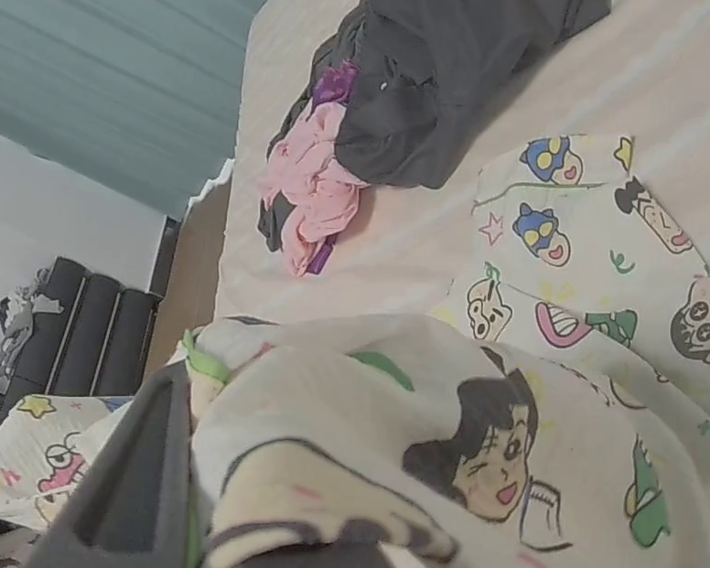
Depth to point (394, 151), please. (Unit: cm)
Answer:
46.7
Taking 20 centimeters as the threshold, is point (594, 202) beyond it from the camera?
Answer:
Yep
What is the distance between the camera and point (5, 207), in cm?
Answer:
170.5
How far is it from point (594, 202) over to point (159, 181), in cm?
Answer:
214.6
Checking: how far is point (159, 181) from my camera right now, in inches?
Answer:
84.1
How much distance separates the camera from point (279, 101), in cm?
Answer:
85.6
